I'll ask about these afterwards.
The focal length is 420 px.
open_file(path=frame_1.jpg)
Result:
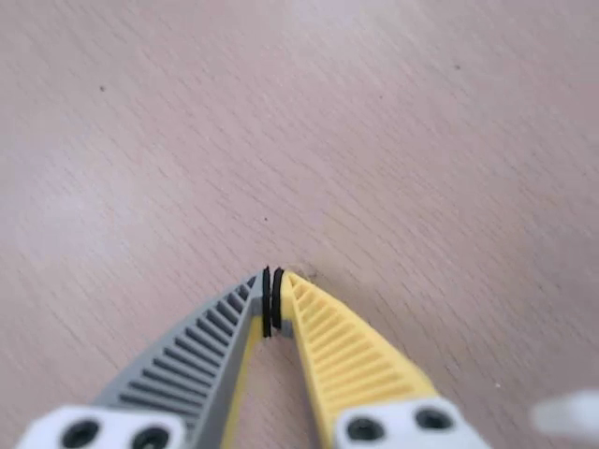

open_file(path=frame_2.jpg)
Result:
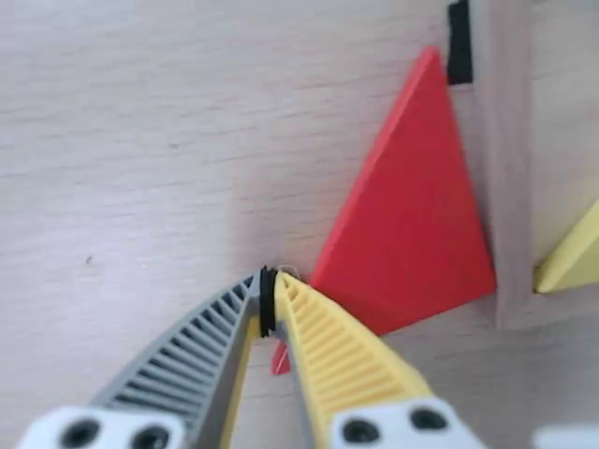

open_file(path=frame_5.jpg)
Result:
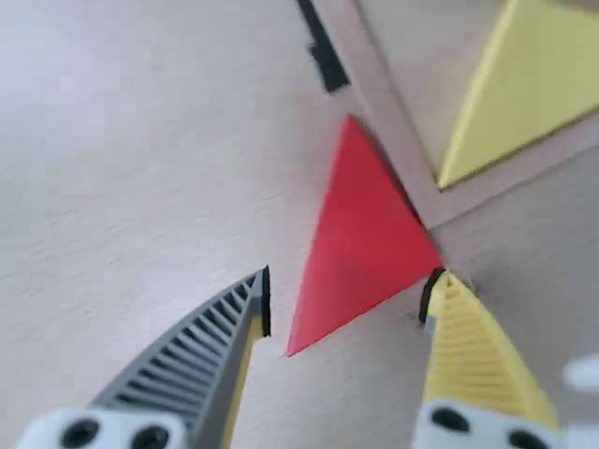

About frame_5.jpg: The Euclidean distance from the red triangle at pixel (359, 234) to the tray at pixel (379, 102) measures 4.8 cm.
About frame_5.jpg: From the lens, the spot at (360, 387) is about 17.6 cm away.
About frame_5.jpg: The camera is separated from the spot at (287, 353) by 17.3 cm.
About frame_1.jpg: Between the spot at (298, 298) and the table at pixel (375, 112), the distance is 6.5 cm.
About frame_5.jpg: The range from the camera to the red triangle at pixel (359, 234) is 15.8 cm.
